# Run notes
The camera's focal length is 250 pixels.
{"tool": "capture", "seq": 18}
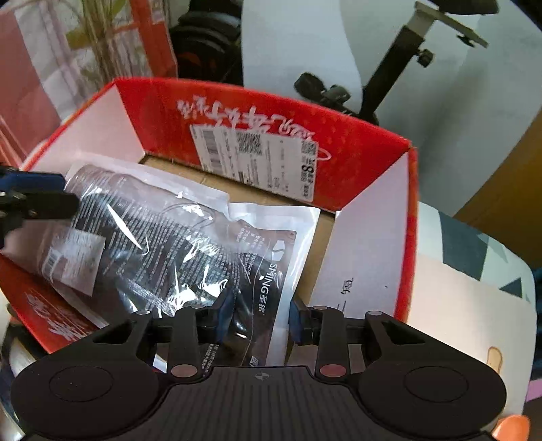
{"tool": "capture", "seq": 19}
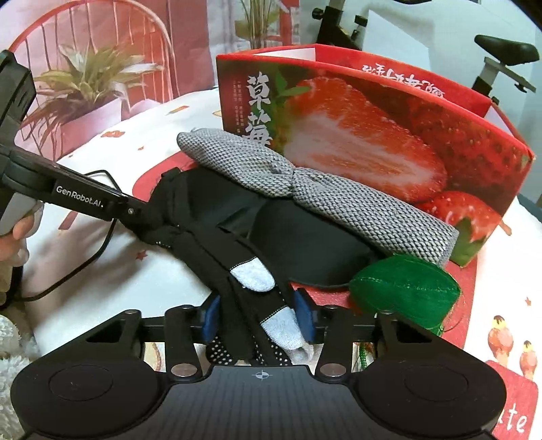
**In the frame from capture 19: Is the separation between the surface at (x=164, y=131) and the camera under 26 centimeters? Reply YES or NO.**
NO

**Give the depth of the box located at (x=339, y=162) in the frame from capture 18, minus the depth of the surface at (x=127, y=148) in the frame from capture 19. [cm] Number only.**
-15.1

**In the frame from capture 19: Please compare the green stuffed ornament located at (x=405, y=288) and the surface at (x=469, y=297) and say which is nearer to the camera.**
green stuffed ornament located at (x=405, y=288)

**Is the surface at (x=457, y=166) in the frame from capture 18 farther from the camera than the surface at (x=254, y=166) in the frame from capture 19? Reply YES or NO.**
YES

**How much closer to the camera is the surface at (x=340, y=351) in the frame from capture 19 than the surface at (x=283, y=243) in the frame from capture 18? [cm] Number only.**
7.9

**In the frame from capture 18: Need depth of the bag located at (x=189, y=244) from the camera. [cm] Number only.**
16.0

